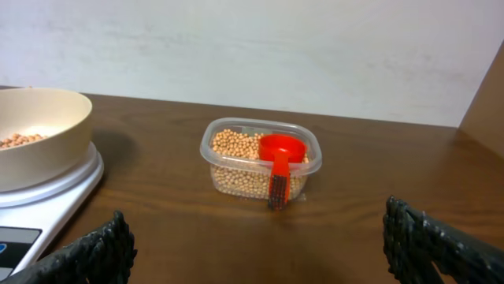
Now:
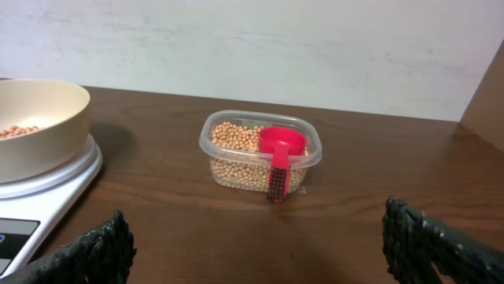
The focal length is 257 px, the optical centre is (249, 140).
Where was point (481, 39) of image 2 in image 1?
[478, 46]
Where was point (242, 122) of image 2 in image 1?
[243, 129]
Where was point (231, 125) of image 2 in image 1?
[232, 132]
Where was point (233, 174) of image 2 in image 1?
[234, 182]
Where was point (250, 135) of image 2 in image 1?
[250, 142]
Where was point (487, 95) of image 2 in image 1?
[485, 101]
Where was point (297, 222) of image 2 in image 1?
[297, 230]
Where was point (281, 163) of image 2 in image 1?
[281, 171]
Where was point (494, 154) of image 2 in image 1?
[494, 160]
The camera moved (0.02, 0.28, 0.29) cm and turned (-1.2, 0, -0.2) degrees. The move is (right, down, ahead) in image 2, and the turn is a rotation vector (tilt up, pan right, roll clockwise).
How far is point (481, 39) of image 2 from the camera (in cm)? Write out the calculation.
In image 1: (478, 46)
Lens distortion: small
Without the rotation = (478, 46) rotated by (1.2, 0, 0.2) degrees = (480, 41)
Disparity in y = 41 - 39 = 2 px, too small to triangulate
Depth by eye ≈ 54.2 cm
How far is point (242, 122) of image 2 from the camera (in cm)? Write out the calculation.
In image 1: (243, 129)
Lens distortion: small
Without the rotation = (243, 129) rotated by (1.2, 0, 0.2) degrees = (243, 124)
Disparity in y = 124 - 122 = 2 px, too small to triangulate
Depth by eye ≈ 39.5 cm
